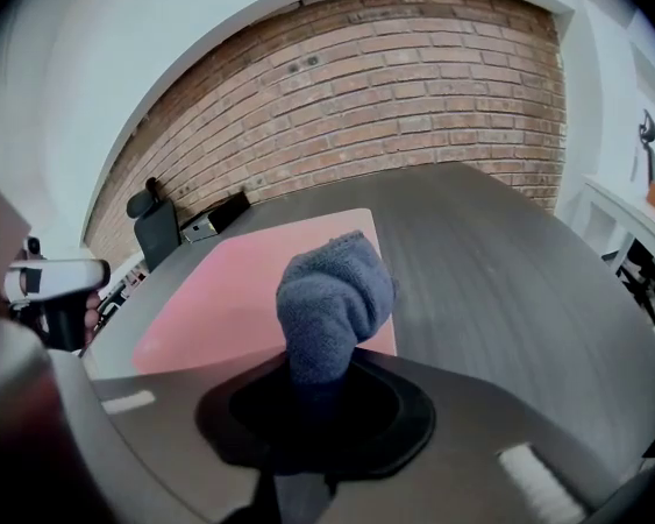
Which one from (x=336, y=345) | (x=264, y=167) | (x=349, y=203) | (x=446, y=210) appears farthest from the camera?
(x=264, y=167)

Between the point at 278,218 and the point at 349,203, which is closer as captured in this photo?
the point at 349,203

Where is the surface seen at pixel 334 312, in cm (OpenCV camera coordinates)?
(0.3, 2.4, 8.3)

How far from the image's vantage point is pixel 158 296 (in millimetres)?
352

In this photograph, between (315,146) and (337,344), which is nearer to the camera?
(337,344)

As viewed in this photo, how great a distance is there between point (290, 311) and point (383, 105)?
693mm

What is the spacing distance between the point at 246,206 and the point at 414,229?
0.719 m

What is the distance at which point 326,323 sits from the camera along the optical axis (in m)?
0.080

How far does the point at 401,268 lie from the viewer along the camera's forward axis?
22.1 cm

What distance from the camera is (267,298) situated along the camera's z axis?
0.801 feet

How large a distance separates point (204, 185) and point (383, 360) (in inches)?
39.66

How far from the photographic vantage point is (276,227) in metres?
0.440

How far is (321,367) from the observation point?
7.7 cm

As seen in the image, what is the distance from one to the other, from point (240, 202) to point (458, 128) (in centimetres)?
91.2

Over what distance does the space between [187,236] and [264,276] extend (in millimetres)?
587

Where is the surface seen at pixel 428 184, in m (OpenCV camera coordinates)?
(0.269, -0.203, 0.409)

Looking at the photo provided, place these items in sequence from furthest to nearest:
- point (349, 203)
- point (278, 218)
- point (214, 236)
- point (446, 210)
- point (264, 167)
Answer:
point (264, 167) > point (214, 236) > point (278, 218) > point (349, 203) > point (446, 210)

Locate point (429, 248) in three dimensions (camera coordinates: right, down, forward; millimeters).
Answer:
(147, -19, 233)

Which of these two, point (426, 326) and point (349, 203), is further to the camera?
point (349, 203)

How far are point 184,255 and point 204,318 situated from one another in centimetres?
44.0

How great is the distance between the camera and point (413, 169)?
1.778 ft

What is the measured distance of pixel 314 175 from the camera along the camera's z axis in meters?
0.648

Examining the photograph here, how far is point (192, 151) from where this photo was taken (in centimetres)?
61.7
